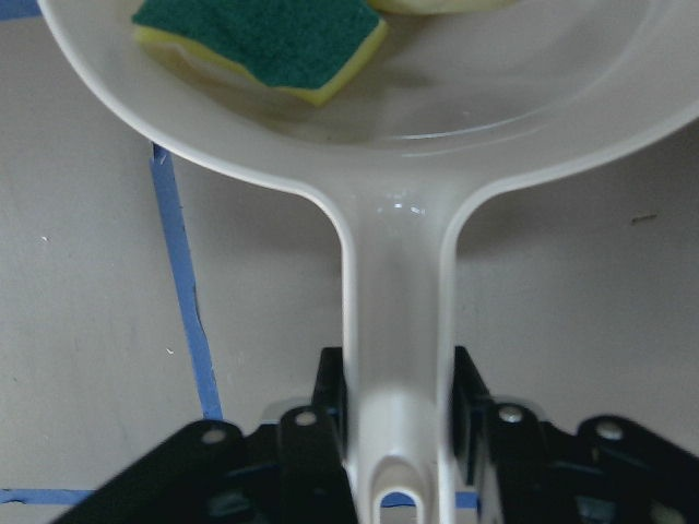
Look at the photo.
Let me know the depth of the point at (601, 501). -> 9.8 cm.
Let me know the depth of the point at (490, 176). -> 14.0 cm.
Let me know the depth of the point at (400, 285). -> 14.3 cm.
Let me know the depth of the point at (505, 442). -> 9.7 cm.
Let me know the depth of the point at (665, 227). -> 20.2 cm.
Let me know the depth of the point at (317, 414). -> 11.1 cm.
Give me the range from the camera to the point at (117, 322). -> 23.1 cm.
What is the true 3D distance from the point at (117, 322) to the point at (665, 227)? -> 23.9 cm.
